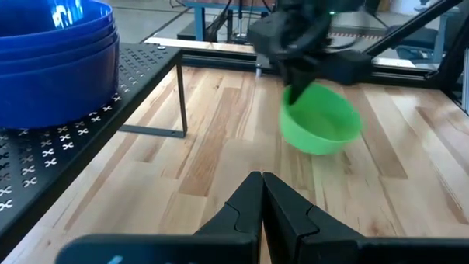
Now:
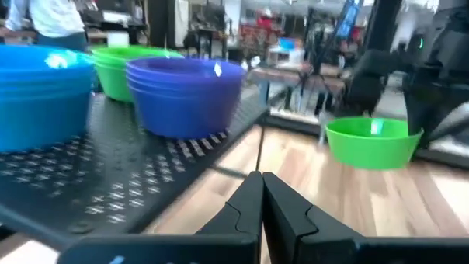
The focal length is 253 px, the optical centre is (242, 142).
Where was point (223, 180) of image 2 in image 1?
[149, 142]
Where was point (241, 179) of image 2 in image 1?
[171, 136]
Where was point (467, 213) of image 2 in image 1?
[395, 129]
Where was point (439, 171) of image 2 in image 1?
[374, 91]
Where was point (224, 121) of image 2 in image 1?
[102, 88]
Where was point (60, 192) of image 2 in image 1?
out of view
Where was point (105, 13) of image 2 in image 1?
out of view
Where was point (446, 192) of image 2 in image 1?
[379, 111]
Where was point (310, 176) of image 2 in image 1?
[247, 118]
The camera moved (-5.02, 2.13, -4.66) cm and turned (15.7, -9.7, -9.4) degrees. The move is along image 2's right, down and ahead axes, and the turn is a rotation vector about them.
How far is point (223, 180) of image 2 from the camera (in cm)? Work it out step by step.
Same point in image 1: (149, 142)
Lens distortion: small
Without the rotation = (149, 142) rotated by (-15.7, 9.7, 9.4) degrees = (189, 199)
Parallax in x = 189 - 223 = -34 px
Pixels from centre = 189 - 242 = -53 px
Depth = (focal length * move right - pixels from centre * move ahead) / parallax = (253 * (-5.02) - (-53) * (-4.66)) / (-34) = (-1270.06 - 246.98) / (-34) = -1517.04 / (-34) = 44.6 cm
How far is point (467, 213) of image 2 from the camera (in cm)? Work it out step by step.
Same point in image 1: (395, 129)
Lens distortion: small
Without the rotation = (395, 129) rotated by (-15.7, 9.7, 9.4) degrees = (463, 236)
Parallax in y = 236 - 213 = 23 px
Pixels from centre = 236 - 142 = 94 px
Depth = (focal length * move down - pixels from centre * move ahead) / parallax = (253 * 2.13 - 94 * (-4.66)) / 23 = (538.89 - (-438.04)) / 23 = 976.93 / 23 = 42.5 cm
